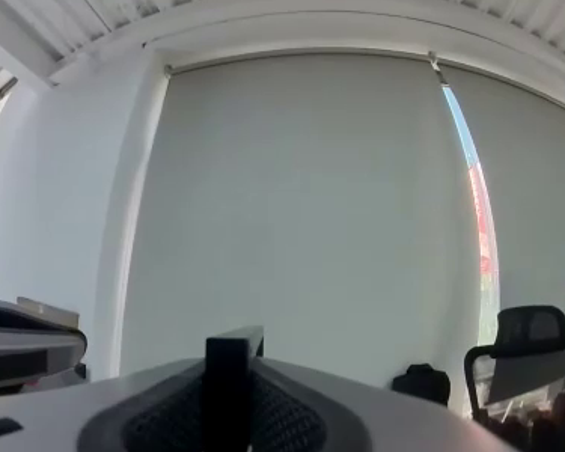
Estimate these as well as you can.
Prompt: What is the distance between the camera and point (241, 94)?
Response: 1259 millimeters

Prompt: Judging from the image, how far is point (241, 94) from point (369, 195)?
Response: 914 millimeters

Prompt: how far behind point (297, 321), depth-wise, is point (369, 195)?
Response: 148 millimeters

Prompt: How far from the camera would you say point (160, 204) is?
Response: 1078 millimeters

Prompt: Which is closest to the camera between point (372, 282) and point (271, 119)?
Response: point (372, 282)

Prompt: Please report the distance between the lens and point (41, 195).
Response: 930 millimeters

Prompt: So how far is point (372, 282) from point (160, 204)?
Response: 1098 millimeters

